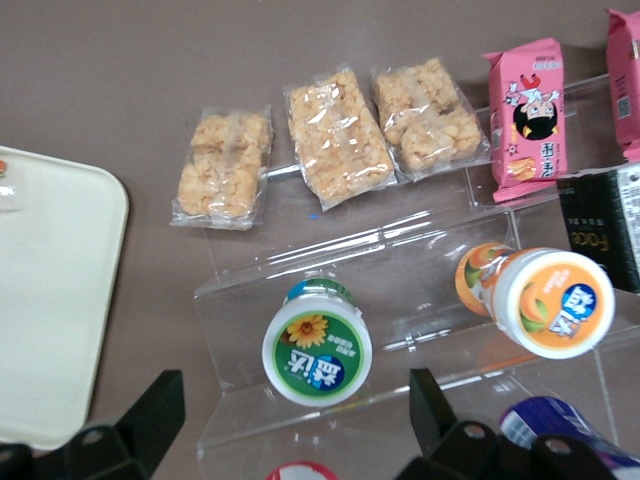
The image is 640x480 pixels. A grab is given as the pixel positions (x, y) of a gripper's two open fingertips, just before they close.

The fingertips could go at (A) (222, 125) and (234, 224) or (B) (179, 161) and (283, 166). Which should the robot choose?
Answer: B

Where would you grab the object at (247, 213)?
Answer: [[179, 158], [280, 169]]

